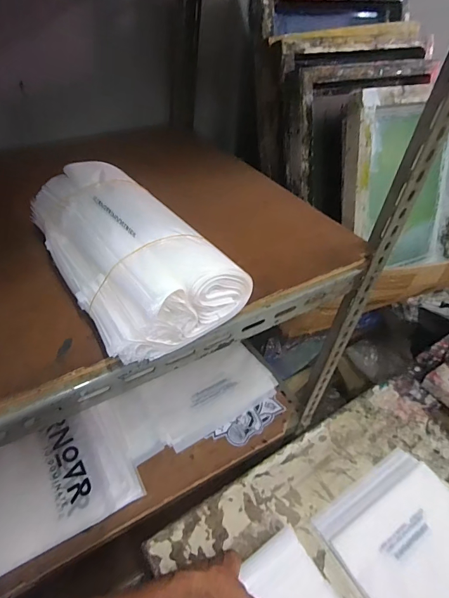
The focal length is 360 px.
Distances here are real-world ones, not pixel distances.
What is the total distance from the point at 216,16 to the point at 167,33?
0.111 m

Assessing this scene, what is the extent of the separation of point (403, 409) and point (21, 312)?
805 mm

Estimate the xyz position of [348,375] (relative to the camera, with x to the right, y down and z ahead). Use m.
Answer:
(0.434, 0.263, 1.427)

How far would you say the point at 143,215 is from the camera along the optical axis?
0.371 m

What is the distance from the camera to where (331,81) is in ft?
2.452

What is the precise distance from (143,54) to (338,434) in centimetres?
92.6

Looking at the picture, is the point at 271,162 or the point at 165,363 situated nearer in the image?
the point at 165,363

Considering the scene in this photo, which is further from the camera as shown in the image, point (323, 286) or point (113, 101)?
point (113, 101)

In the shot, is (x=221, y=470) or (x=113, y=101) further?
(x=113, y=101)

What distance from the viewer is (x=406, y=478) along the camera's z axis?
29.65 inches

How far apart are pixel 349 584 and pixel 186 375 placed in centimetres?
42.7

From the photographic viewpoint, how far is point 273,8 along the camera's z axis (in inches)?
29.54

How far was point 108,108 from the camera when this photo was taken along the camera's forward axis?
32.11 inches

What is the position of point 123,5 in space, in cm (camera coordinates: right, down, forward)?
(-21.2, -61.1, 68.0)

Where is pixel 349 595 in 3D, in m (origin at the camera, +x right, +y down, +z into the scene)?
(0.181, 0.446, 0.628)

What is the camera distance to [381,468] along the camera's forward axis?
2.517 feet

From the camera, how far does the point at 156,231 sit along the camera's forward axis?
0.360 m

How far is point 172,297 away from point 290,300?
198 millimetres

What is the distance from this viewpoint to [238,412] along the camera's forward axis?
0.771 metres

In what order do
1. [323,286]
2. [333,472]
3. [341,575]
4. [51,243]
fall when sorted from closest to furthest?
[51,243]
[323,286]
[341,575]
[333,472]

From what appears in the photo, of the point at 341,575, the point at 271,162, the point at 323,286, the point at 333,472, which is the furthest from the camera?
the point at 271,162

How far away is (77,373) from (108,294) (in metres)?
0.086

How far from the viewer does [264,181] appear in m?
0.684
